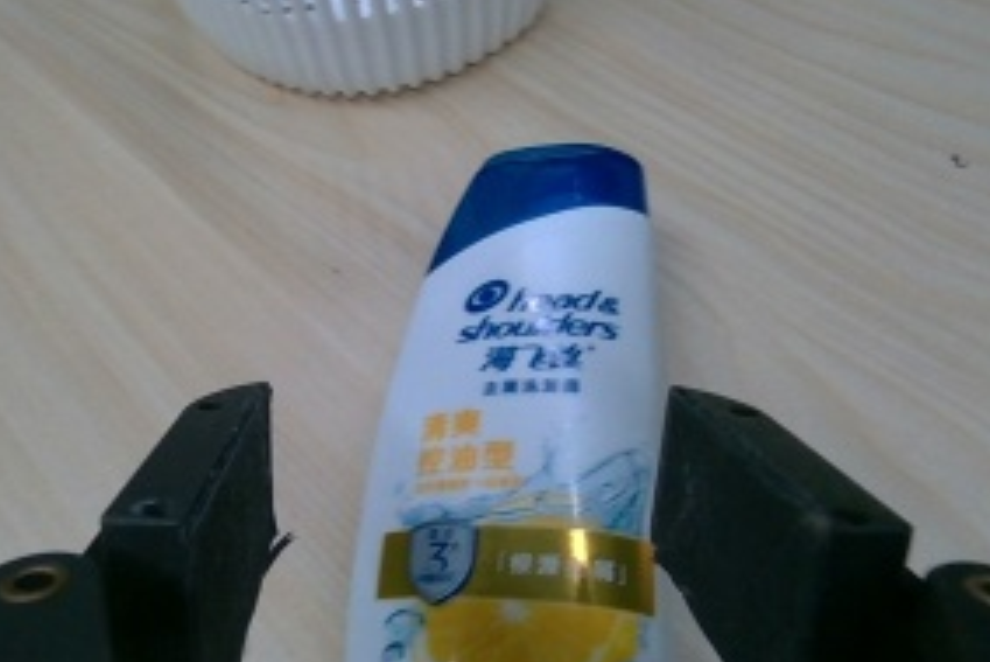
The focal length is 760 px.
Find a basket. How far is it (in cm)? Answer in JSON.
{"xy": [358, 22], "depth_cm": 22.1}
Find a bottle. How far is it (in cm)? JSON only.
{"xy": [526, 488], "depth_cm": 14.0}
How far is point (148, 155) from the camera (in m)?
0.253
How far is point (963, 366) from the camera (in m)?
0.176
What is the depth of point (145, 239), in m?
0.234
